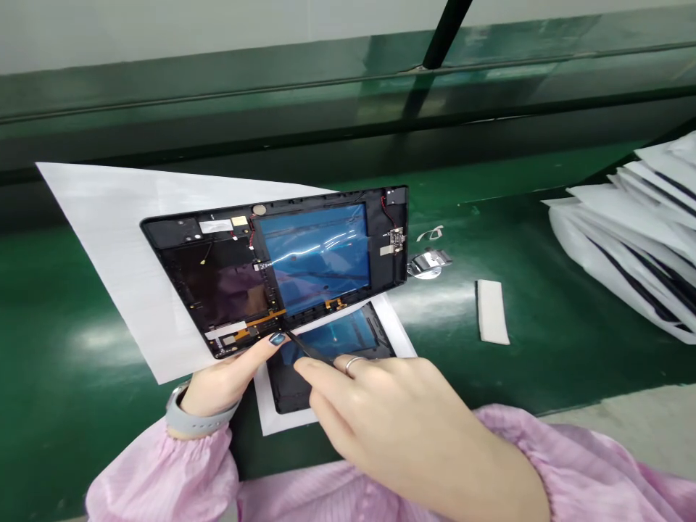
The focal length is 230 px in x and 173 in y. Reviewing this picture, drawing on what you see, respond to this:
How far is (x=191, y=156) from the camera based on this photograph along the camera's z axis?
451 millimetres

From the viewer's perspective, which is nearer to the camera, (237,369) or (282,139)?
(237,369)

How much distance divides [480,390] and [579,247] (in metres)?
0.32

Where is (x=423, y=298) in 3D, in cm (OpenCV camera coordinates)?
(10.6, 7.2, 35.1)

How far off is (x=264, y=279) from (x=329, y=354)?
0.17 m

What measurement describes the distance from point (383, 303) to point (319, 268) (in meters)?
0.15

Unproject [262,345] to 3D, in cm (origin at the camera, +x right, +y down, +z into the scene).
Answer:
(-7.4, 9.7, 18.6)

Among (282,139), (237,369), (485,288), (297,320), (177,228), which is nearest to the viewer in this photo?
(177,228)

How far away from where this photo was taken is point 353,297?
25.7 centimetres

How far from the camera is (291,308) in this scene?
20.8 centimetres

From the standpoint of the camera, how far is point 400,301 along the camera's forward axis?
1.129 feet

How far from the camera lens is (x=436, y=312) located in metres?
0.34

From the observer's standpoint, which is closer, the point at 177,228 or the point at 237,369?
the point at 177,228

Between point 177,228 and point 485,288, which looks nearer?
point 177,228

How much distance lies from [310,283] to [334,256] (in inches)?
1.60

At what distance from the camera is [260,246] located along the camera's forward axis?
0.17 metres

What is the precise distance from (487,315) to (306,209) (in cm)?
31.5

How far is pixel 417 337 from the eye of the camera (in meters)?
0.32

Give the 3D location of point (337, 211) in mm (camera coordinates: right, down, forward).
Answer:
(-11, -59, 204)

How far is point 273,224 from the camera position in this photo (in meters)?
0.17

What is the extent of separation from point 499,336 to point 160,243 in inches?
15.79

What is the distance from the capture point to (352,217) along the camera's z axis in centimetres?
21.7

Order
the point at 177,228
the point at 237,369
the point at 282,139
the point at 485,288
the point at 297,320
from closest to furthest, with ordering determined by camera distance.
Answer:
1. the point at 177,228
2. the point at 237,369
3. the point at 297,320
4. the point at 485,288
5. the point at 282,139
